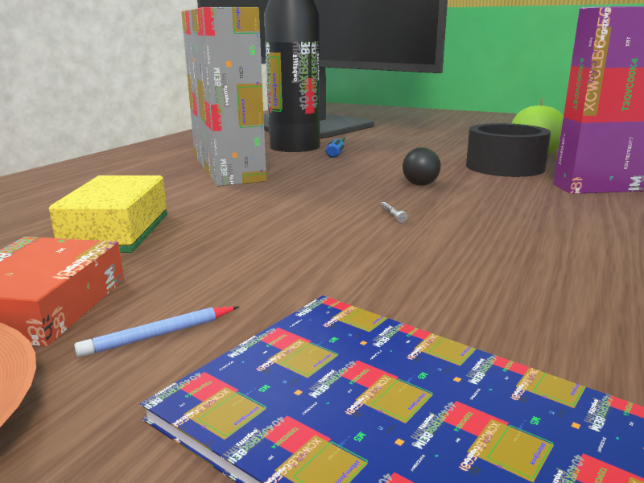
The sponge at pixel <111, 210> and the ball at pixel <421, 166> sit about 0.328 meters from each other.
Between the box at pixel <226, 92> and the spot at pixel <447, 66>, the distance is 0.702 meters.
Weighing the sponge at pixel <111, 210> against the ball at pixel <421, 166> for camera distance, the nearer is the sponge.
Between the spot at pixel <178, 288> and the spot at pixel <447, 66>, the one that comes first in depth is the spot at pixel <178, 288>.
